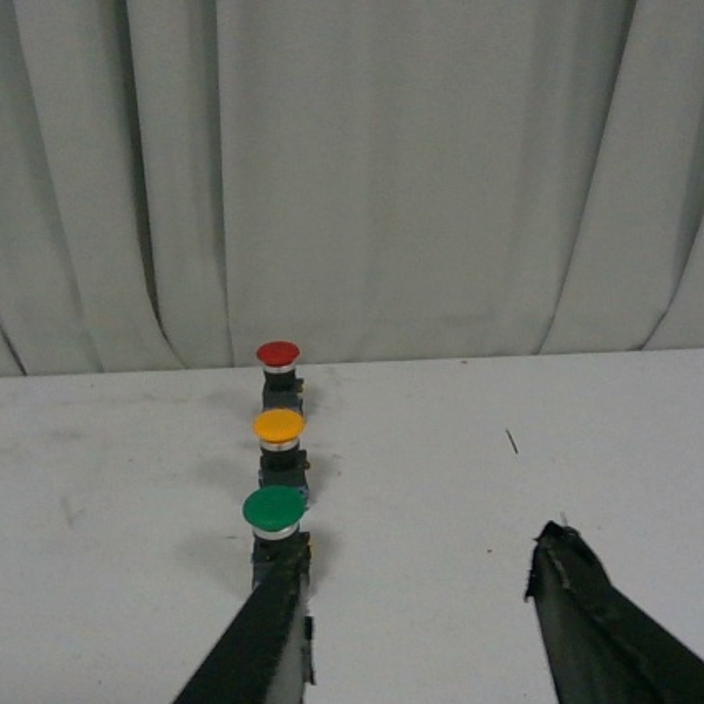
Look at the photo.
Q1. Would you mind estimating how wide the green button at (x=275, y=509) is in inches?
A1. 1.5

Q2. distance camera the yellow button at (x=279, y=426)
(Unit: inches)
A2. 18.9

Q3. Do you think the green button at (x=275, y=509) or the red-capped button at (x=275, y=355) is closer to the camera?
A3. green button

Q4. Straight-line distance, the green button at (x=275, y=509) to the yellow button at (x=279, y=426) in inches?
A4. 3.6

